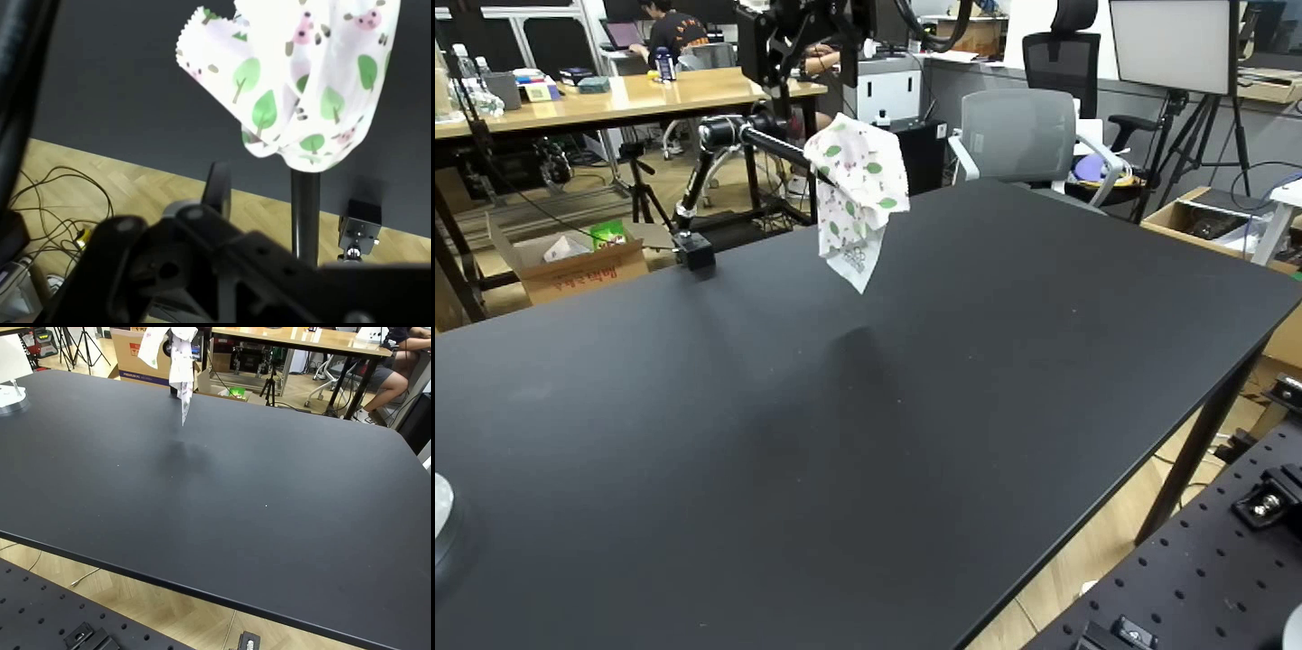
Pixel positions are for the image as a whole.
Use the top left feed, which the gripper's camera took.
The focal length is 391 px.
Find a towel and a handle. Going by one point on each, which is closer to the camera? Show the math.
Towel: pixel (318, 46), depth ≈ 16.0 cm
Handle: pixel (304, 216), depth ≈ 27.5 cm
Compare the depths: 16.0 < 27.5
Closer: towel
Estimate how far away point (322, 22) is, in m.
0.158
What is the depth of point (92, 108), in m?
0.562
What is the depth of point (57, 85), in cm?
55.2
